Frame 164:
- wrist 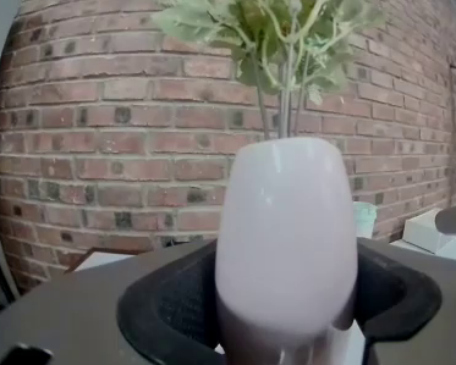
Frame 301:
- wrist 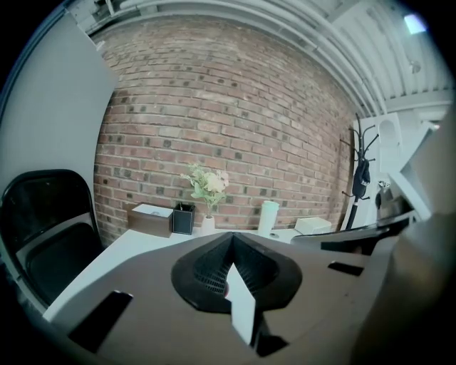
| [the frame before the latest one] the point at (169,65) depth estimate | 37.2 cm |
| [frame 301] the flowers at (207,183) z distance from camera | 37.6 cm |
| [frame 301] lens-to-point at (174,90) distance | 43.1 cm |
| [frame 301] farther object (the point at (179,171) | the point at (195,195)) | The point at (179,171) |
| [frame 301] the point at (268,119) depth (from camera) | 55.9 cm |
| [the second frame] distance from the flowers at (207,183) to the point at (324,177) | 92.8 cm |
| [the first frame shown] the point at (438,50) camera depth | 38.1 cm |
